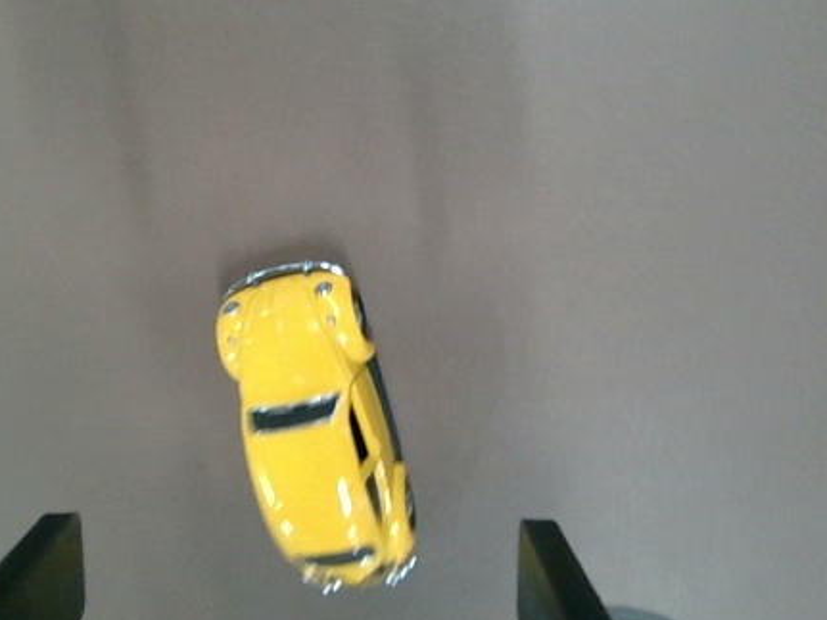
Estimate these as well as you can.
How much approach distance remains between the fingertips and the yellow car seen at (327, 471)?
5.5 cm

